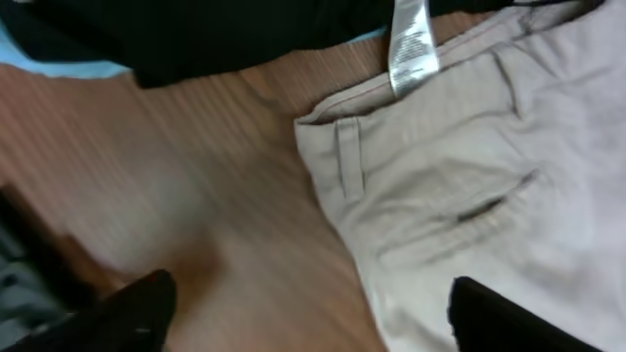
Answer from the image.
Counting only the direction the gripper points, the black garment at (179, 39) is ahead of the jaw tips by 129 mm.
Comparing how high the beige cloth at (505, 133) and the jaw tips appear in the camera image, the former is higher.
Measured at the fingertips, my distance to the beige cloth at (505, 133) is 211 mm.
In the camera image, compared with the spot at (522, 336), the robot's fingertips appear higher.
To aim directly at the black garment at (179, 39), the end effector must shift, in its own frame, up.
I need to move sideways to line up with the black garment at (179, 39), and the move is 78 mm left.
